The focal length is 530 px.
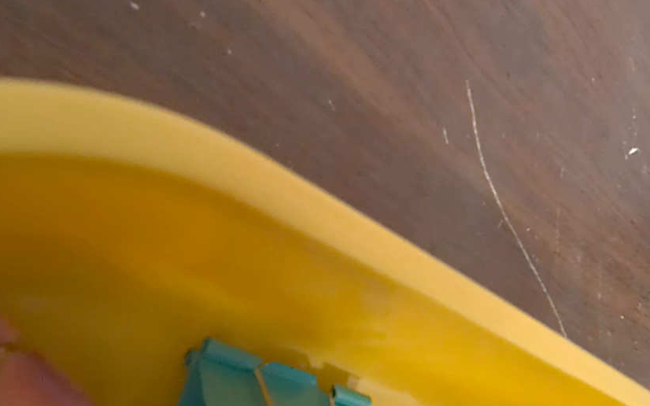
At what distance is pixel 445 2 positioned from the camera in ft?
0.583

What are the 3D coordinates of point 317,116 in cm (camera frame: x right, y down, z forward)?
(-0.1, -2.0, 14.6)

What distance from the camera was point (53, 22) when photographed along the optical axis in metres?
0.110

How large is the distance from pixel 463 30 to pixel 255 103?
0.086 m

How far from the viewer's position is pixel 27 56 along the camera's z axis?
0.351 feet

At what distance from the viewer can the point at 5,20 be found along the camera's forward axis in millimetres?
106

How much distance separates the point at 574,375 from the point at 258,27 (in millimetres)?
107

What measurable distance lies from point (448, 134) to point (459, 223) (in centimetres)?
2.8

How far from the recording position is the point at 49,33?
10.9cm

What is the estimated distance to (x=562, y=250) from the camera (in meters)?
0.217

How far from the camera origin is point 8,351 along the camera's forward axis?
9.8 cm

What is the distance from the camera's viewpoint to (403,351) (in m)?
0.136

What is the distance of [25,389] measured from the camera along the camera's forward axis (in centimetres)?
9.4

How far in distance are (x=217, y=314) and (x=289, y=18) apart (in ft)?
0.237

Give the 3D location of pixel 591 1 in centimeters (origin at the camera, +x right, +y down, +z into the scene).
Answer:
(11.6, -8.0, 23.3)

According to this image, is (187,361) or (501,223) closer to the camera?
(187,361)

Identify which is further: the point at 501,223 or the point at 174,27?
the point at 501,223

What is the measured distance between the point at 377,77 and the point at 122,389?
10.3 centimetres

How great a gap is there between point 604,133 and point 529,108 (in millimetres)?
60

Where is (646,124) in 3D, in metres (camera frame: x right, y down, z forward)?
(0.165, -0.036, 0.266)
